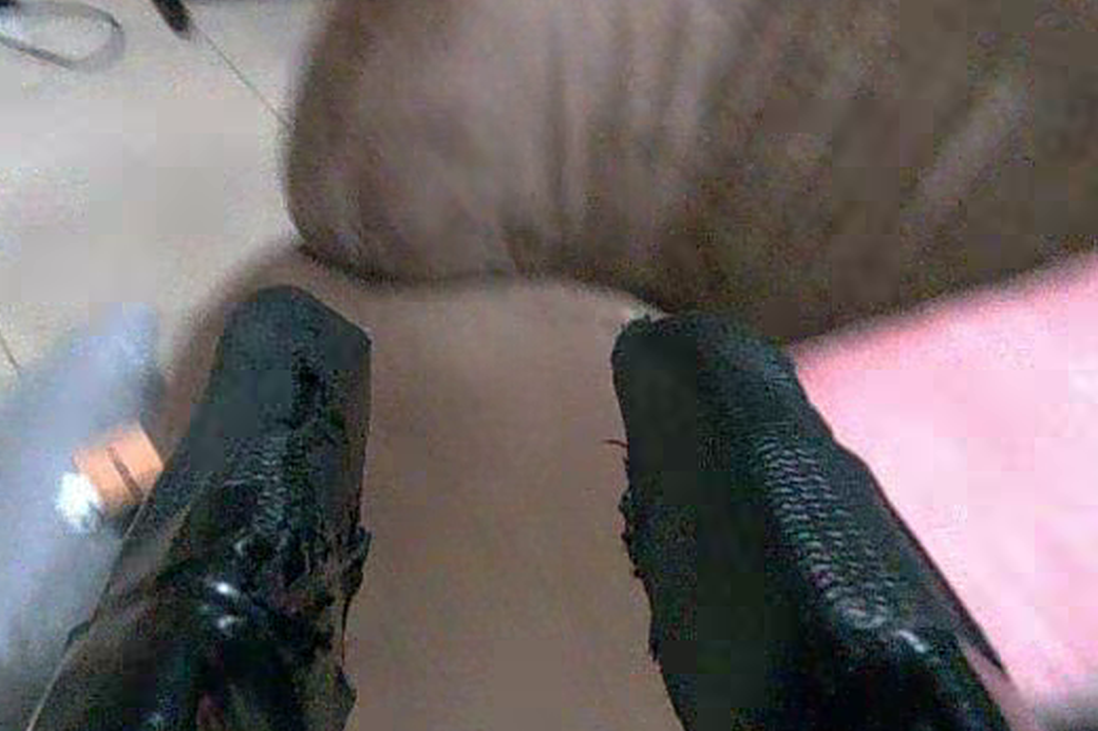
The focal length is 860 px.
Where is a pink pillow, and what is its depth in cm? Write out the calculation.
Location: (968, 396)
Endpoints: (947, 301), (1071, 699)
Size in pixels = sqrt((1071 - 947)^2 + (699 - 301)^2) = 417 px
True size ≈ 23.1 cm
Depth = focal length * true size / size in pixels = 860 * 23.1 / 417 = 47.6 cm
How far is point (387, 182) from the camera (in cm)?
63.5
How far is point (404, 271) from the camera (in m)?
0.688
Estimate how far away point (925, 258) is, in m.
0.625
